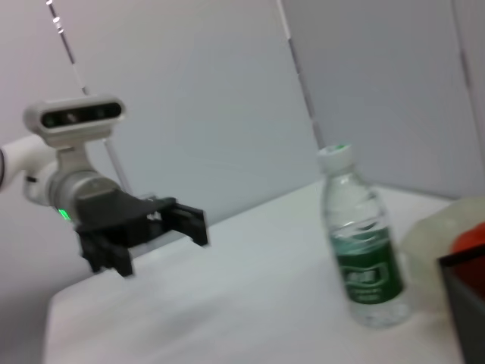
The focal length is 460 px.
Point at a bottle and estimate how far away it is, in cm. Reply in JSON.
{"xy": [354, 215], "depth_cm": 42.1}
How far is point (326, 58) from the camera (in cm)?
83.6
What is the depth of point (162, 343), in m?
0.550
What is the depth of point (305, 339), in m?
0.472
